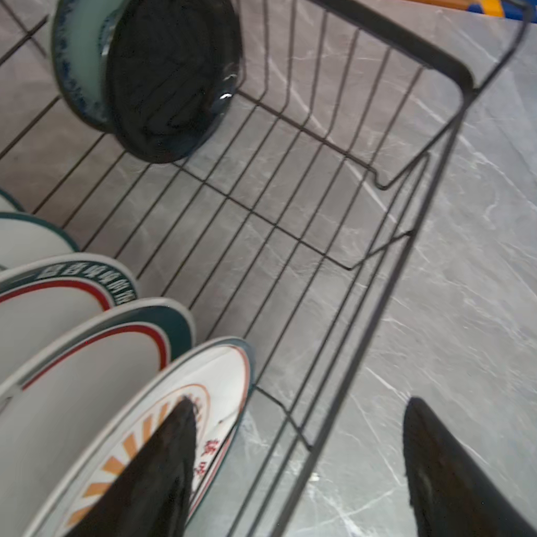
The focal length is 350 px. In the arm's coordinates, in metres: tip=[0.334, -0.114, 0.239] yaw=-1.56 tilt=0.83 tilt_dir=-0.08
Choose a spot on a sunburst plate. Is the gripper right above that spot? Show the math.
Sunburst plate: at (216, 373)
Spot straight below the gripper: (269, 381)
Error right in the picture ≈ -0.037 m
Error up in the picture ≈ 0.009 m
Picture right, in the arm's axes = (cos(yaw), sin(yaw)) = (cos(-1.56), sin(-1.56)) = (0.011, -1.000)
Picture up, in the arm's axes = (-sin(yaw), cos(yaw)) = (1.000, 0.011)
Move = error right × picture right + error up × picture up = -0.037 × (0.011, -1.000) + 0.009 × (1.000, 0.011) = (0.009, 0.037) m
Goal = tip + move = (0.334, -0.114) + (0.009, 0.037) = (0.343, -0.077) m
Length of the move = √(0.009² + 0.037²) = 0.038 m
Lined up (within 0.02 m)? 0.038 ≥ 0.02, so no
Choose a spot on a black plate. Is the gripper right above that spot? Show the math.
Black plate: at (171, 64)
Spot straight below the gripper: (269, 381)
Error right in the picture ≈ -0.091 m
Error up in the picture ≈ 0.231 m
Picture right, in the arm's axes = (cos(yaw), sin(yaw)) = (cos(-1.56), sin(-1.56)) = (0.011, -1.000)
Picture up, in the arm's axes = (-sin(yaw), cos(yaw)) = (1.000, 0.011)
Move = error right × picture right + error up × picture up = -0.091 × (0.011, -1.000) + 0.231 × (1.000, 0.011) = (0.230, 0.094) m
Goal = tip + move = (0.334, -0.114) + (0.230, 0.094) = (0.564, -0.020) m
Length of the move = √(0.230² + 0.094²) = 0.248 m
Lined up (within 0.02 m)? 0.248 ≥ 0.02, so no
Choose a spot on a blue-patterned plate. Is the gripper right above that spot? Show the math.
Blue-patterned plate: at (81, 21)
Spot straight below the gripper: (269, 381)
Error right in the picture ≈ -0.152 m
Error up in the picture ≈ 0.241 m
Picture right, in the arm's axes = (cos(yaw), sin(yaw)) = (cos(-1.56), sin(-1.56)) = (0.011, -1.000)
Picture up, in the arm's axes = (-sin(yaw), cos(yaw)) = (1.000, 0.011)
Move = error right × picture right + error up × picture up = -0.152 × (0.011, -1.000) + 0.241 × (1.000, 0.011) = (0.239, 0.155) m
Goal = tip + move = (0.334, -0.114) + (0.239, 0.155) = (0.573, 0.041) m
Length of the move = √(0.239² + 0.155²) = 0.285 m
Lined up (within 0.02 m)? 0.285 ≥ 0.02, so no
